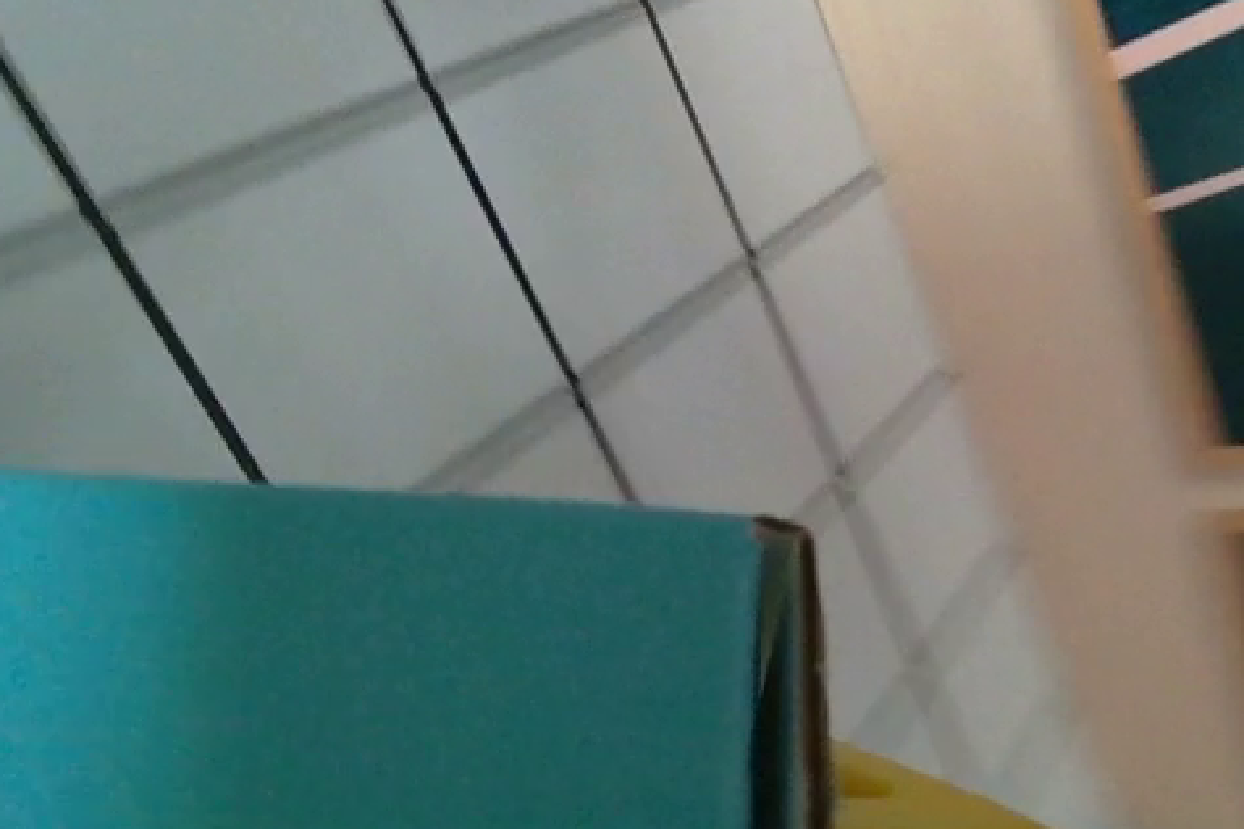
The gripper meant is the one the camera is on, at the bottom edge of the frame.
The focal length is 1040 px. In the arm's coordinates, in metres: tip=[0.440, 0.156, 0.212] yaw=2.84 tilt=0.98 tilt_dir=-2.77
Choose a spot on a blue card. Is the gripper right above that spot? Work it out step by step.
Blue card: pixel (303, 764)
Spot straight below the gripper: (51, 629)
Error right in the picture ≈ -0.050 m, after correcting for the viewing angle (in raw pixels, the point is right of the landing spot)
Error up in the picture ≈ 0.015 m, after correcting for the viewing angle (in raw pixels, the point is below the landing spot)
Picture right, in the arm's axes = (cos(yaw), sin(yaw)) = (cos(2.84), sin(2.84)) = (-0.955, 0.297)
Picture up, in the arm's axes = (-sin(yaw), cos(yaw)) = (-0.297, -0.955)
Move = error right · picture right + error up · picture up = -0.050 · (-0.955, 0.297) + 0.015 · (-0.297, -0.955) = (0.043, -0.029) m
Goal = tip + move = (0.440, 0.156) + (0.043, -0.029) = (0.483, 0.127) m
Distance to move = √(0.043² + (-0.029)²) = 0.052 m
Lined up (within 0.02 m)? 0.052 ≥ 0.02, so no
